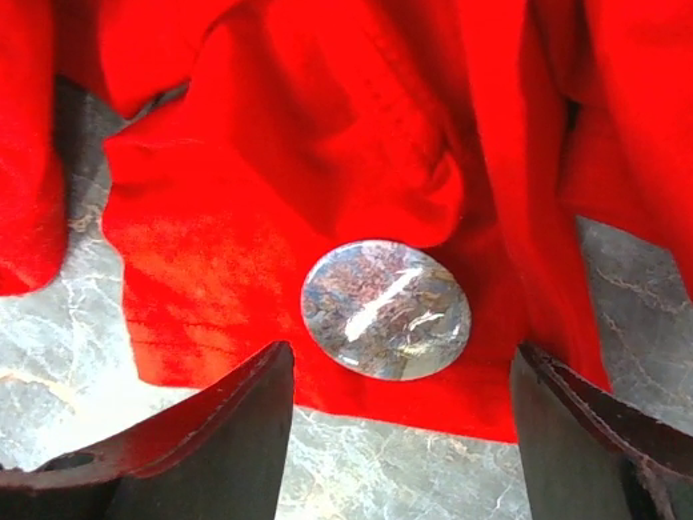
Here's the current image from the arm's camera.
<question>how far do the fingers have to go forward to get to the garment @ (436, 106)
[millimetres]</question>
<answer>27 mm</answer>
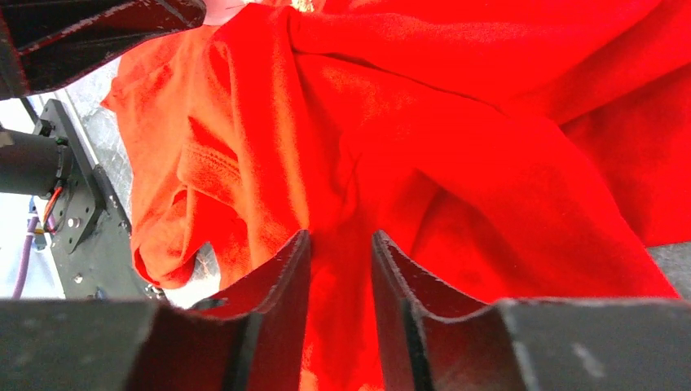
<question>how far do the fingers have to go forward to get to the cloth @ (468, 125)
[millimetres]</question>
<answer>29 mm</answer>
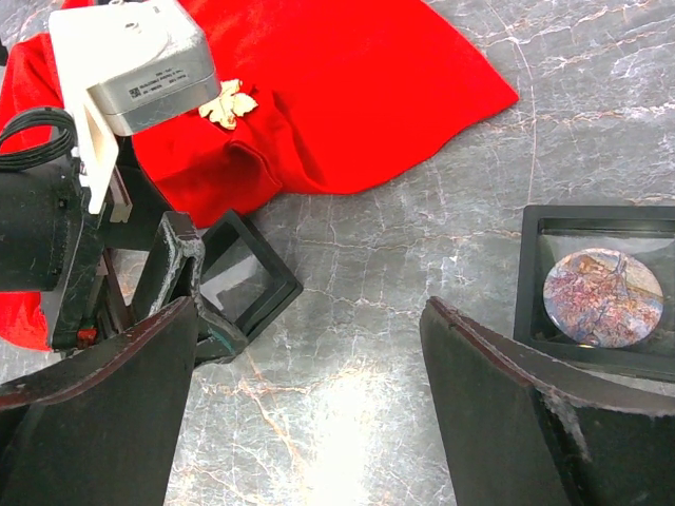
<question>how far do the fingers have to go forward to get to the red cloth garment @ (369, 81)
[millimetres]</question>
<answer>180 mm</answer>
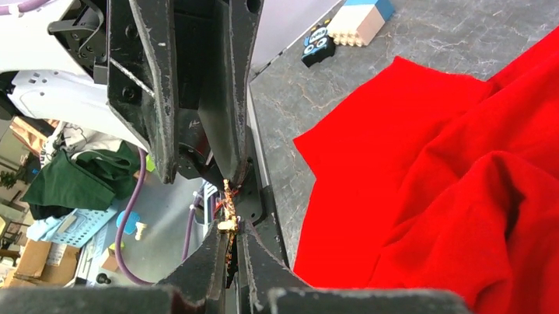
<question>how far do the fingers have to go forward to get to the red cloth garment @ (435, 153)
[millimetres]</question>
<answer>112 mm</answer>
